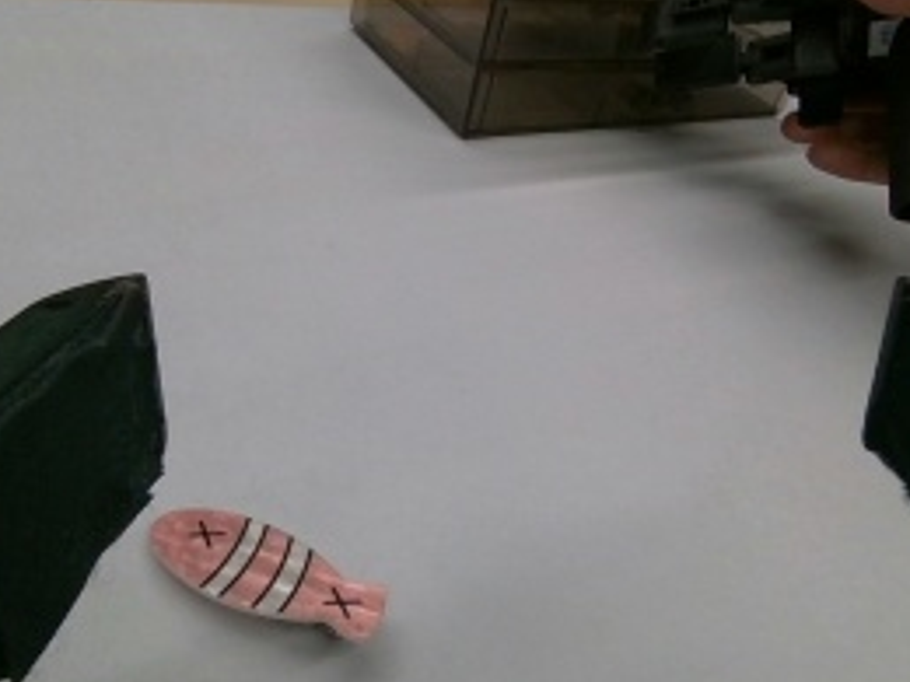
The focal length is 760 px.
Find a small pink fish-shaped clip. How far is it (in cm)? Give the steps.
Location: (232, 554)
Endpoints: (246, 611), (286, 533)
Apparent span = sqrt((286 - 246)^2 + (611 - 533)^2) = 88 px
Physical span: about 1.9 cm
Depth = focal length * physical span / apparent span = 760 * 1.9 / 88 = 16.4 cm
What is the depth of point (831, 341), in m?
0.294
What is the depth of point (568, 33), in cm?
34.6
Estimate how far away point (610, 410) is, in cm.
23.5
